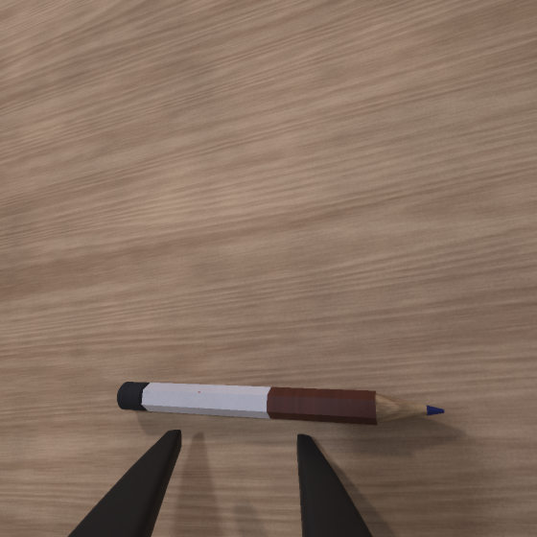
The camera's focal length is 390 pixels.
<question>Tell me the gap between the fingertips and the pencil. Tell me briefly.</question>
<answer>Estimated at 1.5 cm.</answer>
<question>gripper pushed 3 cm where it points... still short of the spot at pixel (282, 101)? (Y/N)</question>
<answer>Y</answer>
<question>Compute the distance between the fingertips and the spot at pixel (128, 435). Answer in a sentence.</question>
<answer>I'd put it at 5.1 cm.</answer>
